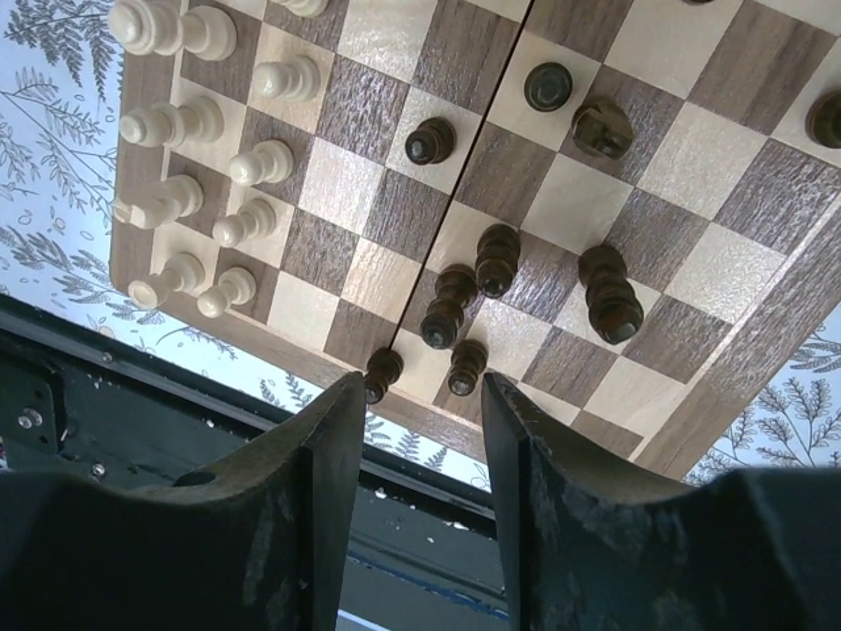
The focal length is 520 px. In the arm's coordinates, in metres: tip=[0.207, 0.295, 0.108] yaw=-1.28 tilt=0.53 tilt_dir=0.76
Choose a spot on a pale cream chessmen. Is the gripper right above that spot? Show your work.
Pale cream chessmen: at (234, 288)
Spot straight below the gripper: (440, 349)
Error right in the image: about -0.101 m
Error up in the image: about 0.002 m
Image right, in the arm's axes = (cos(yaw), sin(yaw)) = (cos(-1.28), sin(-1.28)) = (0.287, -0.958)
Image up, in the arm's axes = (-sin(yaw), cos(yaw)) = (0.958, 0.287)
Move = error right * image right + error up * image up = -0.101 * (0.287, -0.958) + 0.002 * (0.958, 0.287) = (-0.027, 0.097) m
Goal = tip + move = (0.207, 0.295) + (-0.027, 0.097) = (0.180, 0.392) m
Distance to move = sqrt((-0.027)^2 + 0.097^2) = 0.101 m
Lined up (within 0.02 m)? 0.101 >= 0.02, so no
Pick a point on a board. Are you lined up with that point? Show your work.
Board: at (716, 209)
Spot straight below the gripper: (440, 349)
Error right in the image: about 0.088 m
Error up in the image: about 0.042 m
Image right, in the arm's axes = (cos(yaw), sin(yaw)) = (cos(-1.28), sin(-1.28)) = (0.287, -0.958)
Image up, in the arm's axes = (-sin(yaw), cos(yaw)) = (0.958, 0.287)
Move = error right * image right + error up * image up = 0.088 * (0.287, -0.958) + 0.042 * (0.958, 0.287) = (0.065, -0.072) m
Goal = tip + move = (0.207, 0.295) + (0.065, -0.072) = (0.272, 0.223) m
Distance to move = sqrt(0.065^2 + (-0.072)^2) = 0.097 m
Lined up (within 0.02 m)? 0.097 >= 0.02, so no
